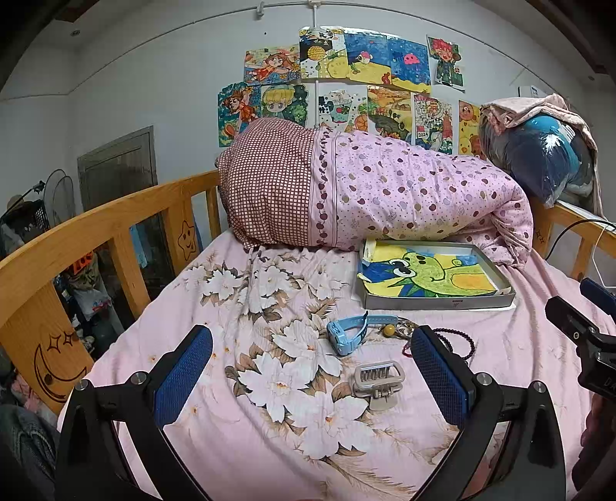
Distance from camera to the pink floral sheet at [239, 443]: does it exceed 40 cm?
No.
Quick sanity check: the surface at [421, 211] more than 95 cm out from the camera?
No.
How far back is the surface at [132, 231] relative to the surface at [345, 109], as seen by the camera in cm? Answer in a sentence.
The surface at [132, 231] sits 25 cm further back.
Depth to the surface at [166, 180], please. Report lengths in cm. Tell me briefly.
Maybe 121 cm.
How far from the camera would you say the surface at [218, 233] is in cm? Tell me briefly.
About 76 cm.
